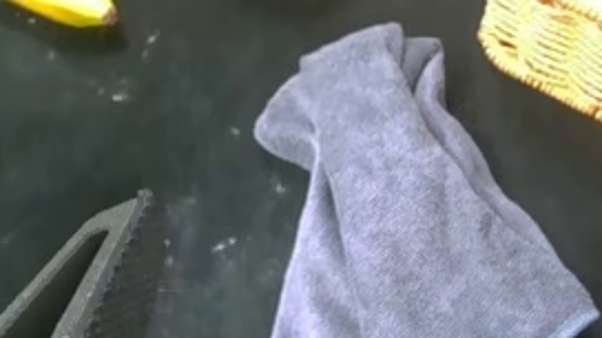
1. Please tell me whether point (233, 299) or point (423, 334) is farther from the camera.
point (233, 299)
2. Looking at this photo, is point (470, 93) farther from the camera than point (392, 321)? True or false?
true
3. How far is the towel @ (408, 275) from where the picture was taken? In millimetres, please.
about 267 millimeters
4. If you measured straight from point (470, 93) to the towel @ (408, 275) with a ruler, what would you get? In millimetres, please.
about 106 millimeters
